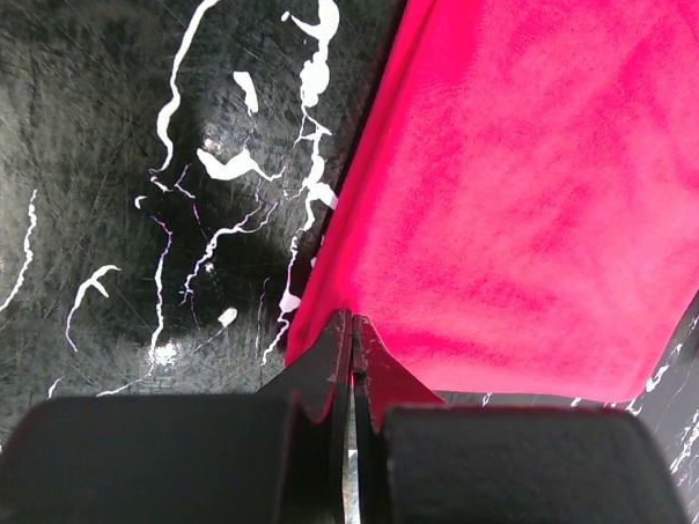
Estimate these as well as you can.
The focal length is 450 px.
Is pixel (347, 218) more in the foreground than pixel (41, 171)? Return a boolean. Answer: False
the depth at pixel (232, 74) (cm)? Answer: ~11.9 centimeters.
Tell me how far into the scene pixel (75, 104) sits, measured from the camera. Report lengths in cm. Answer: ~10.7 centimeters.
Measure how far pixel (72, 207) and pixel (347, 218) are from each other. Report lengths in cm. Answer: ~7.6 centimeters.
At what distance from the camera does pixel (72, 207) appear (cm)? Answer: ~11.4 centimeters.
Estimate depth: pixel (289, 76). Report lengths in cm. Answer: ~12.6 centimeters.
